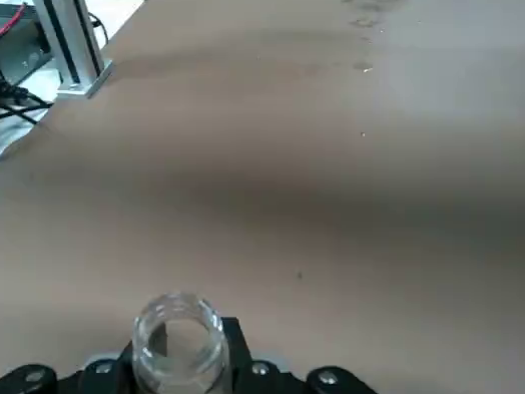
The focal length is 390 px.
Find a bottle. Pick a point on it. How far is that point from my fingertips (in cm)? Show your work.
Where the fingertips would meet: pixel (193, 336), depth ≈ 15.6 cm
Bottle: pixel (179, 365), depth ≈ 11.1 cm
Forward = object depth − fingertip depth = 11.1 − 15.6 = -4.5 cm
Right of the fingertips ≈ -0.2 cm
Down from the fingertips ≈ -0.6 cm
Distance = √(forward² + right² + down²) = √((-4.5)² + (-0.2)² + (-0.6)²) = 4.5 cm
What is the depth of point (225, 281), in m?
0.276
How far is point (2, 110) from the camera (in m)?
0.444
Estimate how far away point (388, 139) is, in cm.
36.4
